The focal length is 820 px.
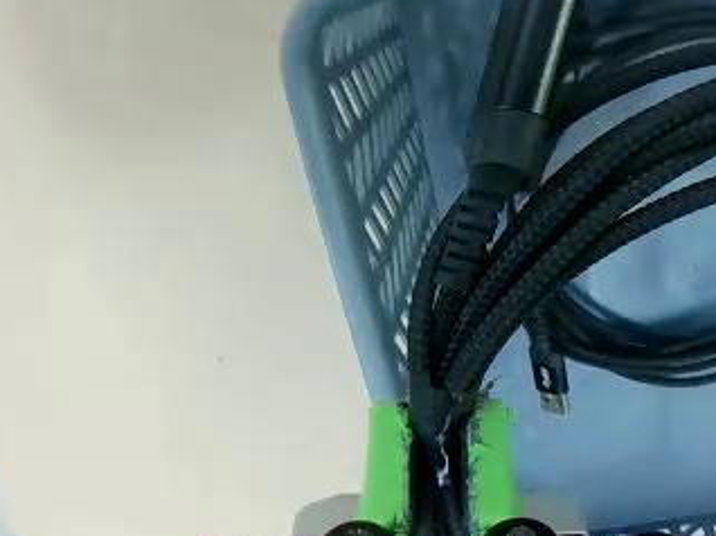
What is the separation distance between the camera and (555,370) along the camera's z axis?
13.16 inches

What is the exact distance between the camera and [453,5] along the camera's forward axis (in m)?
0.29

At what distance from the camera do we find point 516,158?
12.7cm

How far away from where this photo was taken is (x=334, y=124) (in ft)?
0.65

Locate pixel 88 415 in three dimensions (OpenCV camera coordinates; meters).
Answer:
(-0.141, 0.077, 0.406)

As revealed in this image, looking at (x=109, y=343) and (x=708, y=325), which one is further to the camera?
(x=109, y=343)

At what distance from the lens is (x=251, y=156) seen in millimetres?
330

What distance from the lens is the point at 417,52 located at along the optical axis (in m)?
0.30

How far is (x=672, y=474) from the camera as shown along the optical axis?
370 millimetres

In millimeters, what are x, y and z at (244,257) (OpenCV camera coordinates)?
(-49, -4, 351)

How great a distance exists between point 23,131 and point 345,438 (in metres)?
0.21

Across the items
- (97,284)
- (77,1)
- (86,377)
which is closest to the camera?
(77,1)

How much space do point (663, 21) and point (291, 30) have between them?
15.6cm

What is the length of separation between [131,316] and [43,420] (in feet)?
0.31

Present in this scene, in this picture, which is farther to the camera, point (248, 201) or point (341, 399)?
point (341, 399)

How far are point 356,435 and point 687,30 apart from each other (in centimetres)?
23.5

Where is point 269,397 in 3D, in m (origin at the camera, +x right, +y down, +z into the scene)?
(-0.043, 0.061, 0.382)

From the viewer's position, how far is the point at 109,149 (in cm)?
33.8

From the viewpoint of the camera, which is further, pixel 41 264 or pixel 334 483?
pixel 334 483

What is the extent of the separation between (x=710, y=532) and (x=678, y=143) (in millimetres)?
320

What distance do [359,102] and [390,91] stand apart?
46mm

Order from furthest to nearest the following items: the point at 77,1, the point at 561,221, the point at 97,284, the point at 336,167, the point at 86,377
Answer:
the point at 86,377, the point at 97,284, the point at 77,1, the point at 336,167, the point at 561,221

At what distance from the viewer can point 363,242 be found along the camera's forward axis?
209mm
